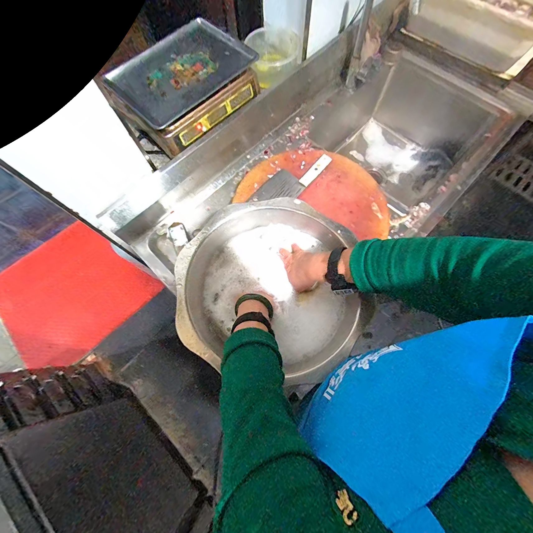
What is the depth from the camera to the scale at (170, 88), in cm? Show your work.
Edges: (130, 124), (241, 41)
Physical size parallel to the image plane ≈ 39.0 cm
Apparent size = √((241 - 130)² + (124 - 41)²) = 139 px
Focal length ≈ 250 px
Distance from the camera = focal length × physical size / apparent size = 250 × 39.0 / 139 = 70.1 cm
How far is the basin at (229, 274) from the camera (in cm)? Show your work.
Edges: (175, 304), (374, 303)
Physical size parallel to the image plane ≈ 41.9 cm
Apparent size = √((374 - 175)² + (304 - 303)²) = 199 px
Distance from the camera = focal length × physical size / apparent size = 250 × 41.9 / 199 = 52.6 cm
